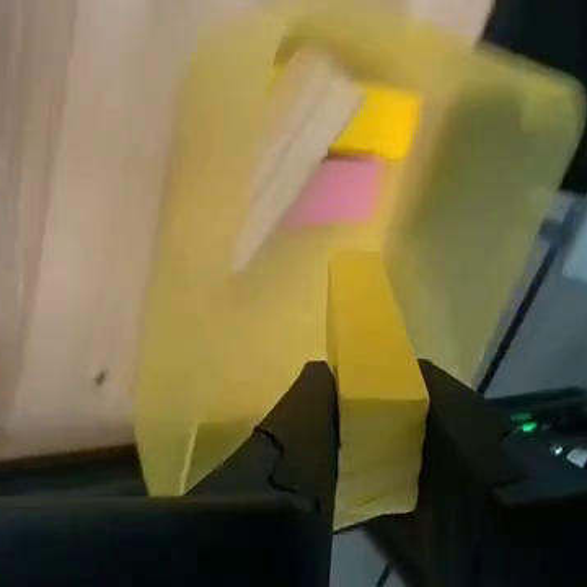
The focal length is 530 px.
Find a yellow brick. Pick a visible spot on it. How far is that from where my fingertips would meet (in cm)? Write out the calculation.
Where the fingertips would meet: pixel (354, 391), depth ≈ 11.0 cm
Yellow brick: pixel (370, 392), depth ≈ 8.3 cm
Ahead = object depth - fingertip depth = 8.3 - 11.0 = -2.7 cm
Right of the fingertips ≈ 0.0 cm
Down from the fingertips ≈ -0.5 cm
Total distance = √(ahead² + right² + down²) = √((-2.7)² + 0.0² + (-0.5)²) = 2.7 cm
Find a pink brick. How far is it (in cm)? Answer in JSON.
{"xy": [333, 194], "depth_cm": 20.3}
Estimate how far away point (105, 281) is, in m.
0.186
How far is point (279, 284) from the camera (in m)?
0.221
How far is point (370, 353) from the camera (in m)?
0.094
